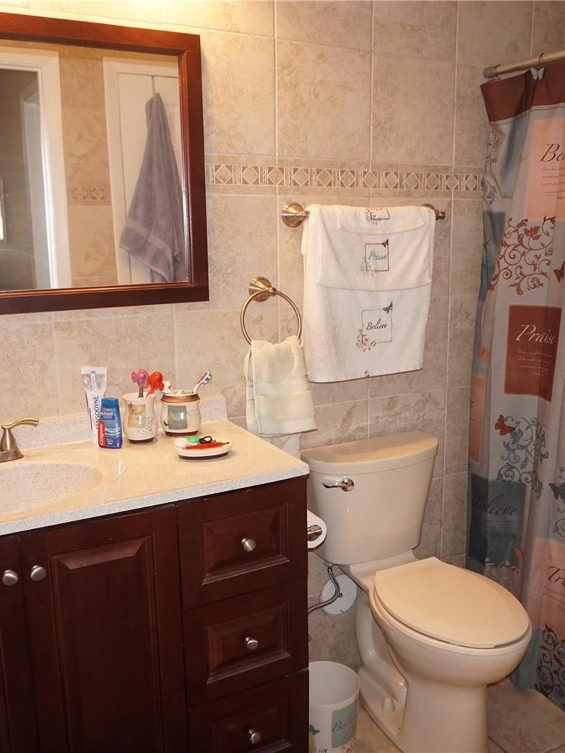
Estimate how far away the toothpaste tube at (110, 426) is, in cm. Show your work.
Opposite edges: (110, 397), (110, 448)
Actual size ≈ 12.7 cm
Size in the image = 448 - 397 = 51 px
Focal length ≈ 750 px
Distance from the camera = focal length × actual size / size in the image = 750 × 12.7 / 51 = 186.8 cm
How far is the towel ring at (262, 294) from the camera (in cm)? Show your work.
Opposite edges: (251, 280), (251, 342)
Actual size ≈ 17.1 cm
Size in the image = 342 - 280 = 62 px
Distance from the camera = focal length × actual size / size in the image = 750 × 17.1 / 62 = 206.9 cm
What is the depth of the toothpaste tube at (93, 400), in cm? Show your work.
Opposite edges: (94, 366), (94, 443)
Actual size ≈ 19.4 cm
Size in the image = 443 - 366 = 77 px
Distance from the camera = focal length × actual size / size in the image = 750 × 19.4 / 77 = 189.0 cm
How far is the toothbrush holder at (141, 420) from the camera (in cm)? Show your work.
Opposite edges: (137, 392), (137, 443)
Actual size ≈ 12.6 cm
Size in the image = 443 - 392 = 51 px
Distance from the camera = focal length × actual size / size in the image = 750 × 12.6 / 51 = 185.3 cm
